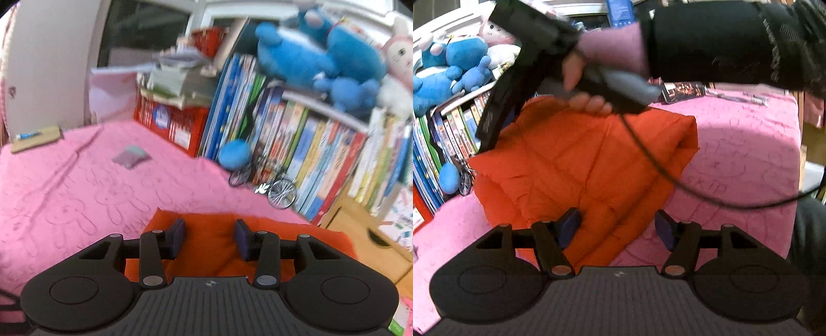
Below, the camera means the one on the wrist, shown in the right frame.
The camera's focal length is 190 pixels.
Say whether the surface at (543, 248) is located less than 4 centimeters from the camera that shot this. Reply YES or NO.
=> NO
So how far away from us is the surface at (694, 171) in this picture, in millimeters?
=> 228 millimeters
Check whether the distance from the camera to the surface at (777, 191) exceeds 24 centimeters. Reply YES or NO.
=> NO
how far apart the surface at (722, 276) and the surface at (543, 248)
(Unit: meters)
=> 0.070 meters
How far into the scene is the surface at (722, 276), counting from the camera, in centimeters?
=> 5.0 centimeters
